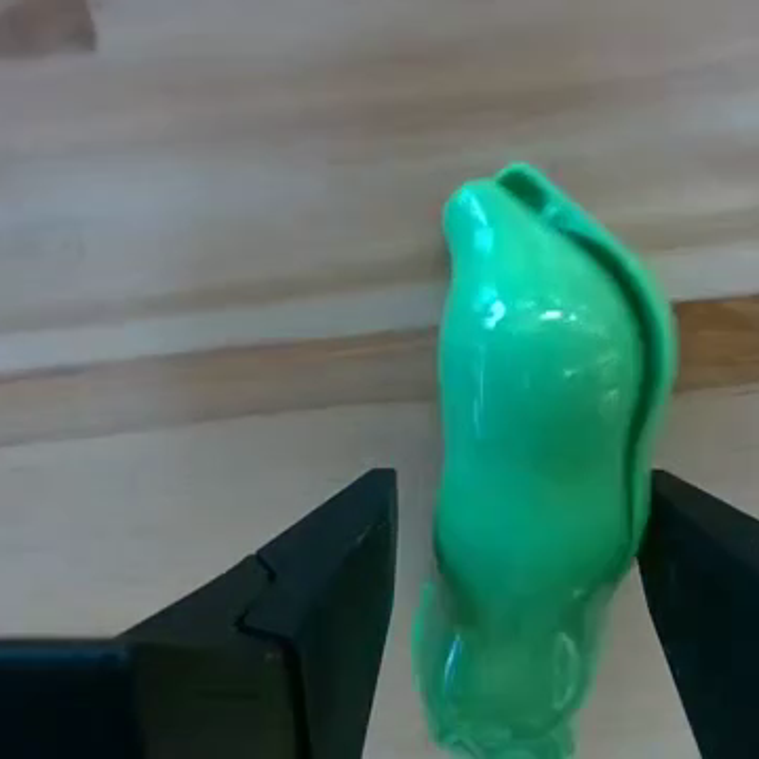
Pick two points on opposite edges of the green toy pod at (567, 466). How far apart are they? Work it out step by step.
True span ≈ 2.8 cm
Endpoints: (444, 457), (650, 473)
Span in pixels = √((650 − 444)² + (473 − 457)²) = 207 px
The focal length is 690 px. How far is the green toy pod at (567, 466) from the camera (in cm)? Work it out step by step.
Depth = focal length × true span ÷ span in pixels = 690 × 2.8 ÷ 207 = 9.3 cm
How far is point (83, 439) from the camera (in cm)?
12.1
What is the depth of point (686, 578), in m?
0.087
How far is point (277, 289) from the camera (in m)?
0.110
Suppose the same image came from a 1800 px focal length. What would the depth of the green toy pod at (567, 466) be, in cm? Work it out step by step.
Depth = focal length × true span ÷ span in pixels = 1800 × 2.8 ÷ 207 = 24.3 cm
